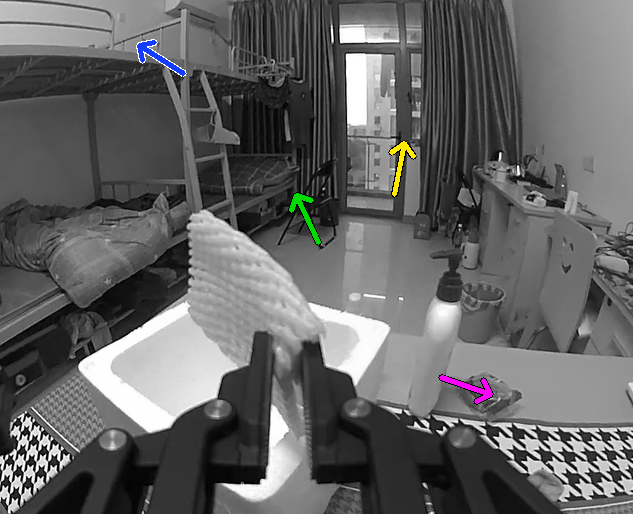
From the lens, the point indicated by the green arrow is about 11 feet away.
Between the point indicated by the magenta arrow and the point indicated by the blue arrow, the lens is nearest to the point indicated by the magenta arrow.
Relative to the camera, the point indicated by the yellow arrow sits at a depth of 11 feet.
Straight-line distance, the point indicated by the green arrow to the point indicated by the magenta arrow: 10 feet.
